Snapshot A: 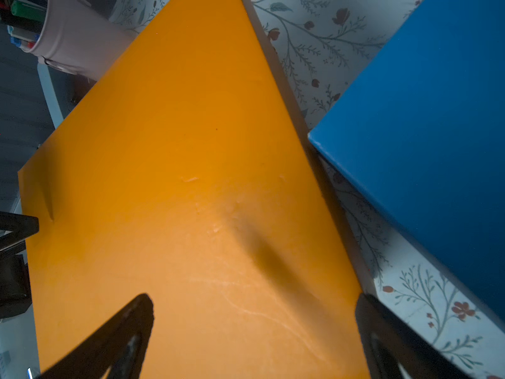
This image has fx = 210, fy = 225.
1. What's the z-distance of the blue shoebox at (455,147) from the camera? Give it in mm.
The depth is 82 millimeters.
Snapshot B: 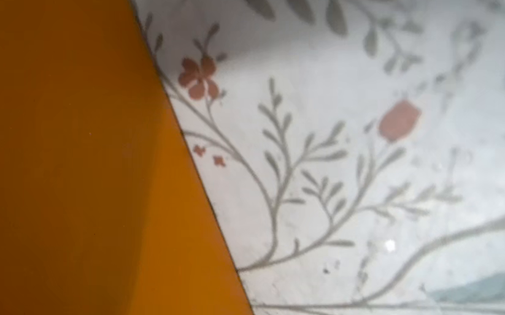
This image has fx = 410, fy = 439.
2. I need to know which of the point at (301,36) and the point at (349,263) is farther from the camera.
the point at (349,263)
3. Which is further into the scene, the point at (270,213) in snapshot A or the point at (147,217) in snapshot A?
The point at (147,217) in snapshot A is the more distant one.
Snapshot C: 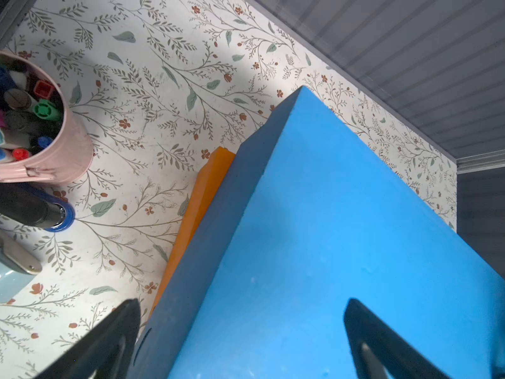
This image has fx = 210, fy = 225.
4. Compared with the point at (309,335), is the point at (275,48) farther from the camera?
yes
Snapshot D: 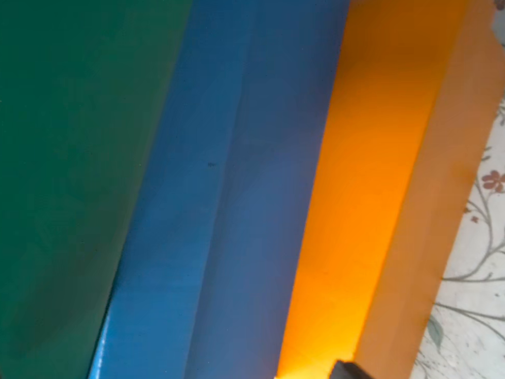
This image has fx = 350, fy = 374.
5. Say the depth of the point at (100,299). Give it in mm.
Depth: 109 millimeters.
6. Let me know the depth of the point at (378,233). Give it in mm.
Depth: 186 millimeters.
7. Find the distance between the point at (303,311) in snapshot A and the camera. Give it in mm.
Roughly 110 millimeters.
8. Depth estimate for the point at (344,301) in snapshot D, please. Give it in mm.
191 millimeters.
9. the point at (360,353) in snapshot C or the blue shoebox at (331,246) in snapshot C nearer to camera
That's the point at (360,353) in snapshot C.
